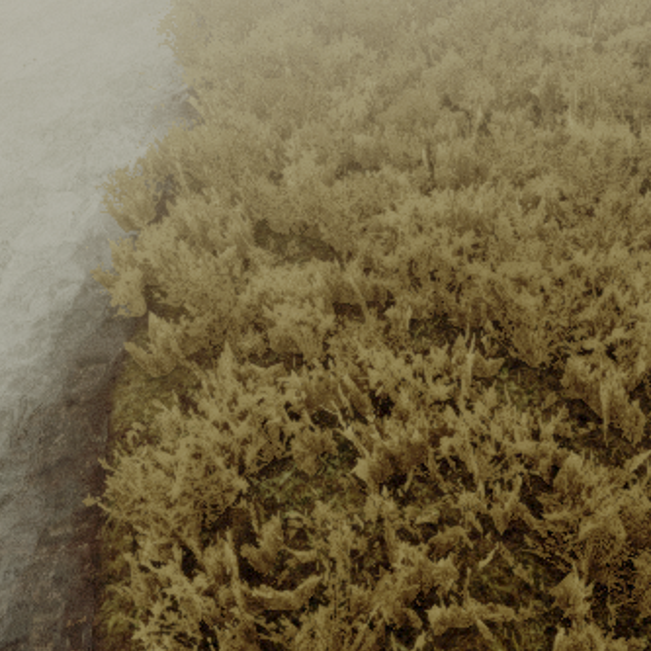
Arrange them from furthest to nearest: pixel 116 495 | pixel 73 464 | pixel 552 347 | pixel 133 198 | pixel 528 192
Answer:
pixel 133 198, pixel 528 192, pixel 73 464, pixel 552 347, pixel 116 495

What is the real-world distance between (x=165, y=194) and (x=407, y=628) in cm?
463

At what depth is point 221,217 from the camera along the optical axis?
16.8 ft

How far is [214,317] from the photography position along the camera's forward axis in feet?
13.3

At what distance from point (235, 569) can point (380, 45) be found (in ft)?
20.8

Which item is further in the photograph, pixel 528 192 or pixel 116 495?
pixel 528 192

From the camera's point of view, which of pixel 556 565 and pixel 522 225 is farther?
pixel 522 225

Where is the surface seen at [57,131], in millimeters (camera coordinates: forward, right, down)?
(8165, -3556, -2586)

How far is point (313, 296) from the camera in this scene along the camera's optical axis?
4198 millimetres

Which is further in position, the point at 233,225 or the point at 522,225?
the point at 233,225

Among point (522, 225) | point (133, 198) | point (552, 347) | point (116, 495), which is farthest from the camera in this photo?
point (133, 198)

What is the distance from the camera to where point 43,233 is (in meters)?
6.23

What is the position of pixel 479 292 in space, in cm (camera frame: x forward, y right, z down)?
(388, 96, -22)

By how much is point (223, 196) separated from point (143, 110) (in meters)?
3.69

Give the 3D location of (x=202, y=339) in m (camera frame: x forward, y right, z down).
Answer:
(4.14, -0.81, 0.08)

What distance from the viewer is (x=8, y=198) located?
6.97m

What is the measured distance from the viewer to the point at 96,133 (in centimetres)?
783

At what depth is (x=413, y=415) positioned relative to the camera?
10.7 feet

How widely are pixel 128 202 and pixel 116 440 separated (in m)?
2.50

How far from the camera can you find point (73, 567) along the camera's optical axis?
3.42 m

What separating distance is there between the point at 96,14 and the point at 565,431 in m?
12.6

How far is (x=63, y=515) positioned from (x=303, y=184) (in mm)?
3010

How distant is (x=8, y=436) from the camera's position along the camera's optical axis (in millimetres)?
4272
